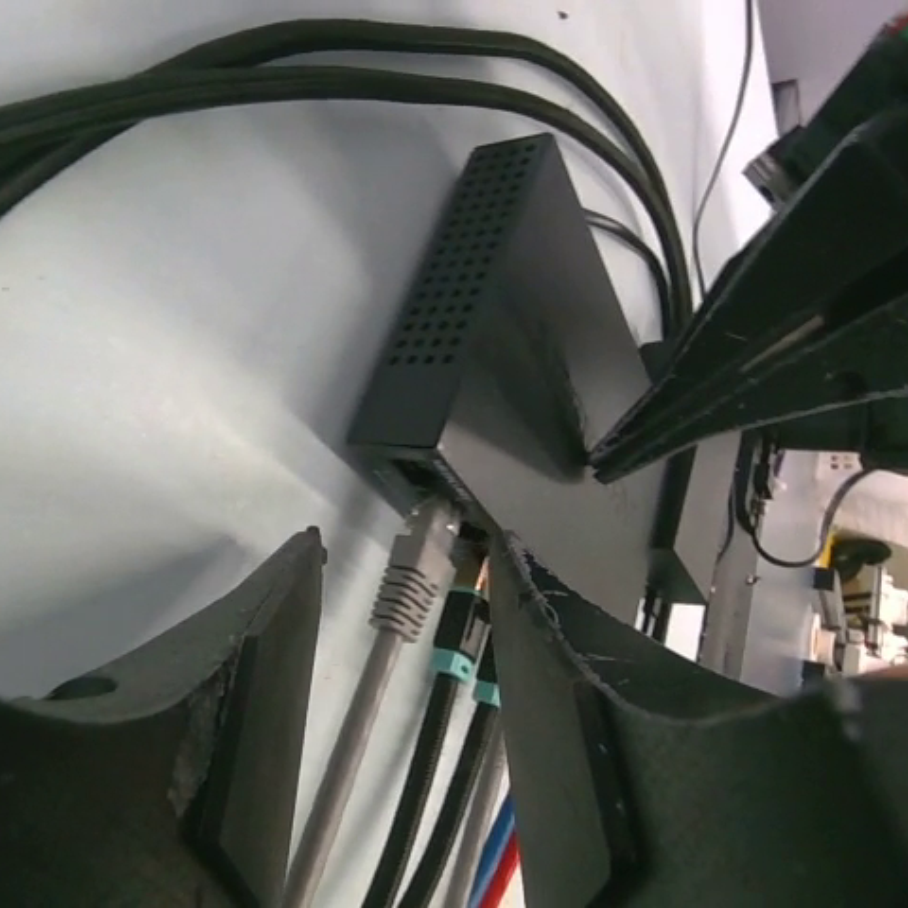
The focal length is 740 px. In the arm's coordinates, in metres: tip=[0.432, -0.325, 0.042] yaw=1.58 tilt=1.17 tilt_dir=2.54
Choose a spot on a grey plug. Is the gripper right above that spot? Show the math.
Grey plug: pixel (413, 564)
Spot straight below the gripper: (306, 538)
Gap right in the image ~ 0.015 m
Gap up in the image ~ -0.006 m
Image right, in the arm's axes = (cos(yaw), sin(yaw)) = (cos(1.58), sin(1.58)) = (-0.009, 1.000)
Image up, in the arm's axes = (-sin(yaw), cos(yaw)) = (-1.000, -0.009)
Move = gap right * image right + gap up * image up = 0.015 * (-0.009, 1.000) + (-0.006) * (-1.000, -0.009) = (0.006, 0.015) m
New position = tip + move = (0.432, -0.325) + (0.006, 0.015) = (0.438, -0.310) m
Distance to move = sqrt(0.006**2 + 0.015**2) = 0.016 m
Lined up (within 0.02 m)? 0.016 < 0.02, so yes
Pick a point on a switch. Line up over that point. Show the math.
Switch: pixel (507, 322)
Spot straight below the gripper: (306, 538)
Gap right in the image ~ 0.042 m
Gap up in the image ~ 0.051 m
Image right, in the arm's axes = (cos(yaw), sin(yaw)) = (cos(1.58), sin(1.58)) = (-0.009, 1.000)
Image up, in the arm's axes = (-sin(yaw), cos(yaw)) = (-1.000, -0.009)
Move = gap right * image right + gap up * image up = 0.042 * (-0.009, 1.000) + 0.051 * (-1.000, -0.009) = (-0.051, 0.042) m
New position = tip + move = (0.432, -0.325) + (-0.051, 0.042) = (0.381, -0.283) m
Distance to move = sqrt((-0.051)**2 + 0.042**2) = 0.066 m
Already lined up (within 0.02 m)? 0.066 >= 0.02, so no
